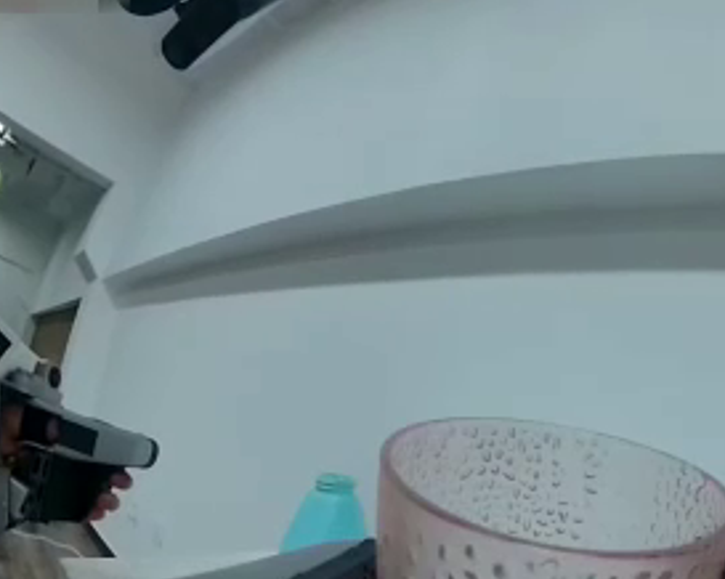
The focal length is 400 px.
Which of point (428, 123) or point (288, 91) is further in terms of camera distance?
point (288, 91)

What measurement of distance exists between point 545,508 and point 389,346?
972 millimetres

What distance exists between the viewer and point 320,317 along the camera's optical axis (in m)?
1.29

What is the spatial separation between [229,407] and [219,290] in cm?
57.5

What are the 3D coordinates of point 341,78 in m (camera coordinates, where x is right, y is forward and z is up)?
(-0.125, 1.585, 0.812)

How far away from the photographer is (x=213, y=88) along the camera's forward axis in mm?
3059

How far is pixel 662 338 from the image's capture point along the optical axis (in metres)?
0.58

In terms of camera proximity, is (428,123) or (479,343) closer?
(479,343)

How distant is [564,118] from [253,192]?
1171 mm

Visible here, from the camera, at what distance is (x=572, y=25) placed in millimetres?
900

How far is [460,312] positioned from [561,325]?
0.849ft

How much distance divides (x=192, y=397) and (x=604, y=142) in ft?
5.58

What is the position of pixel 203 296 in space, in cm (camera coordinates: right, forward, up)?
(-73.3, 197.4, -2.0)

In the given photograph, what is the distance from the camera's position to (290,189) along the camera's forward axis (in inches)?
55.55

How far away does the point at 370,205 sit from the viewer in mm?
1130

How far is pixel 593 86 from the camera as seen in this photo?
0.76 meters

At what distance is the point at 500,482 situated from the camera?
3.43 inches

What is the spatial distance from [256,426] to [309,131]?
3.340 ft

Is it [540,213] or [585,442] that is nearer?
[585,442]

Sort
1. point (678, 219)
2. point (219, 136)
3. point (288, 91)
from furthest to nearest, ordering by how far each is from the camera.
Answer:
1. point (219, 136)
2. point (288, 91)
3. point (678, 219)

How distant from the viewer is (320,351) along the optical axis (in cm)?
123.0

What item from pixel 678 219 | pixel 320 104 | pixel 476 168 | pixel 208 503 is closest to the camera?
pixel 678 219

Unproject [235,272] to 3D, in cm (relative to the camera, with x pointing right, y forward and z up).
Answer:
(-53.7, 182.3, 7.6)
